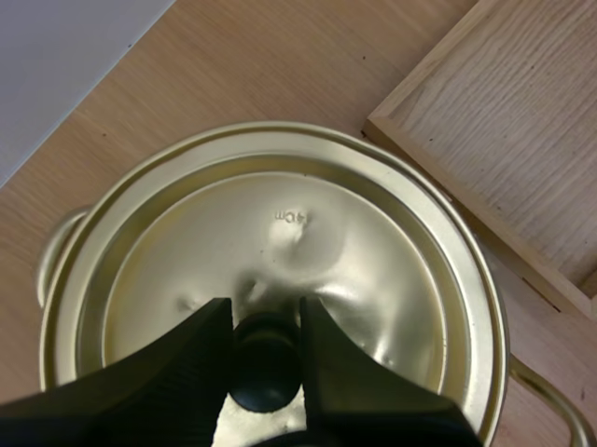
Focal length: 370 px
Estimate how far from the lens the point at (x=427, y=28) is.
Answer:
It's 22.5 cm away.
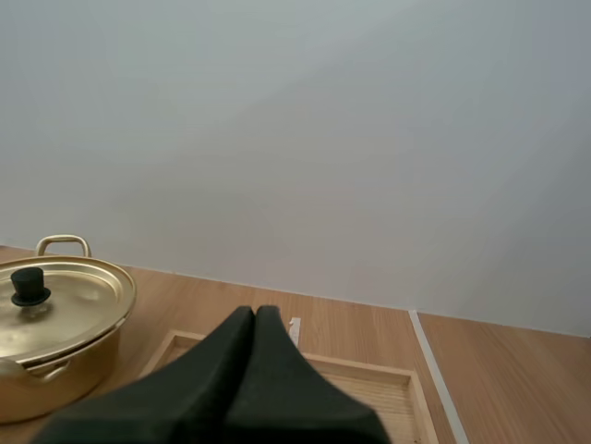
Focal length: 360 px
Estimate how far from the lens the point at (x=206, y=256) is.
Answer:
It's 51.3 cm away.
